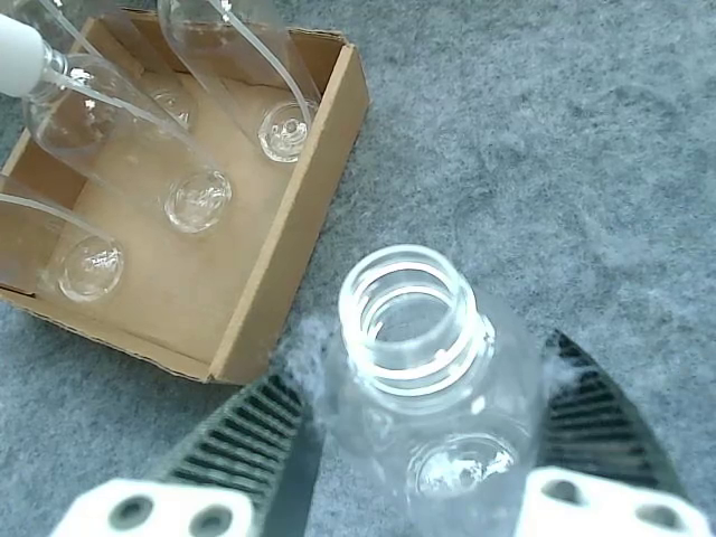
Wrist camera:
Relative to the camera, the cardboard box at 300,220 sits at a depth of 8.3 inches.
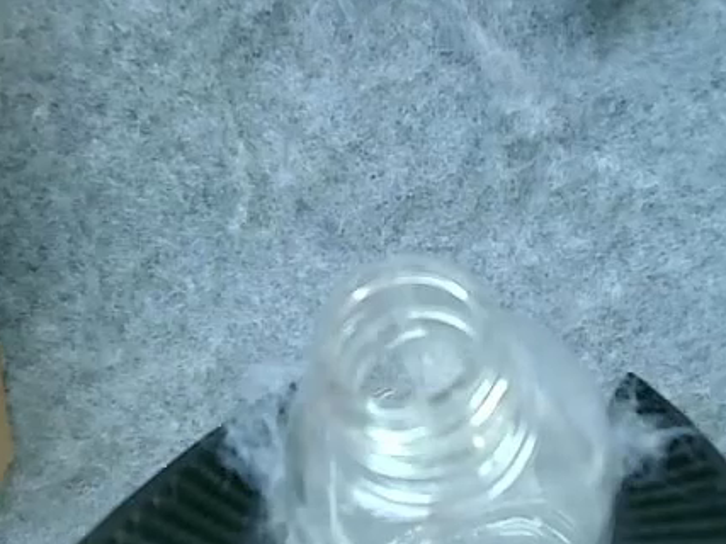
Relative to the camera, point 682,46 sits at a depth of 6.0 inches.
